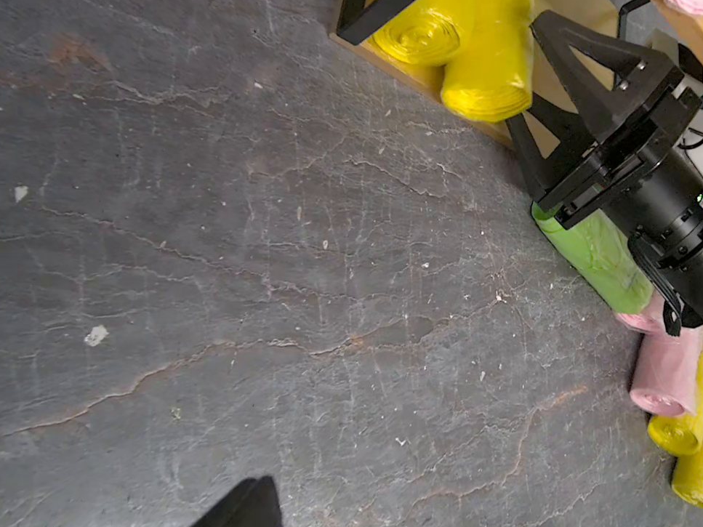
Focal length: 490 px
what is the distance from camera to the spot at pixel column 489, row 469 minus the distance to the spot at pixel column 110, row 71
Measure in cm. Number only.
9.1
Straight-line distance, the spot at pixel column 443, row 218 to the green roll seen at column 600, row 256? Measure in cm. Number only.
13.6
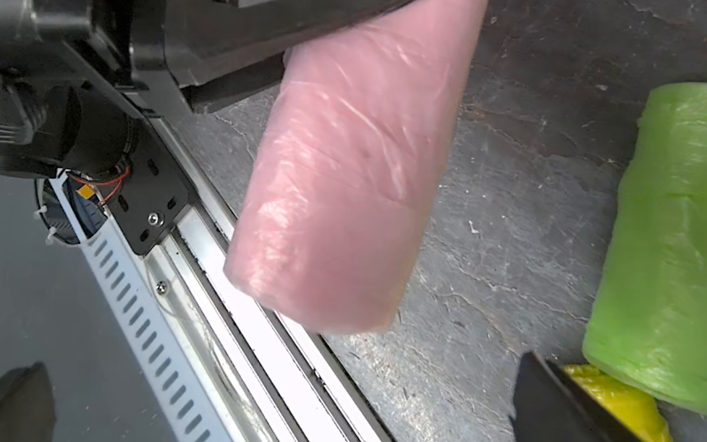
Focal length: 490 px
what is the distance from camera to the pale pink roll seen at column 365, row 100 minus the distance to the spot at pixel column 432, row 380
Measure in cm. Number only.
-17.7
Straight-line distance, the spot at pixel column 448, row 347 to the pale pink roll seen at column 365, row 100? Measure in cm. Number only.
20.8
